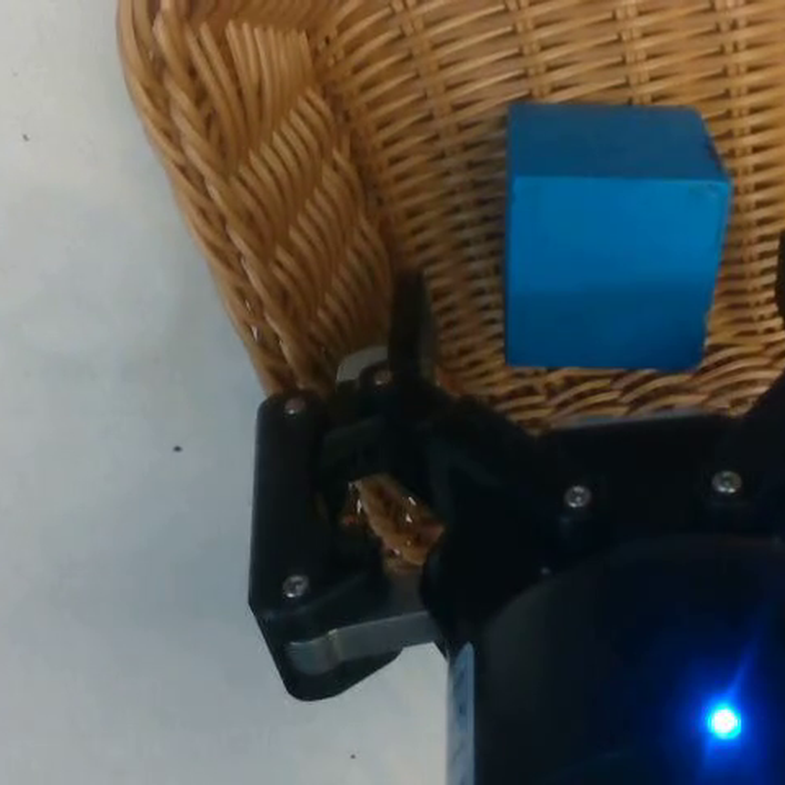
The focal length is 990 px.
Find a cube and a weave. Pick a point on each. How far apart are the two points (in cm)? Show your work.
Cube: at (612, 237), depth ≈ 22.8 cm
Weave: at (283, 148), depth ≈ 24.7 cm
Offset in the image plane ≈ 8.3 cm
Depth offset = 24.7 − 22.8 = 1.9 cm
Distance = √(offset in the image plane² + depth offset²) = √(8.3² + 1.9²) = 8.5 cm
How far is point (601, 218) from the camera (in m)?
0.23
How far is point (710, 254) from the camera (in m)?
0.23
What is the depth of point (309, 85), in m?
0.26
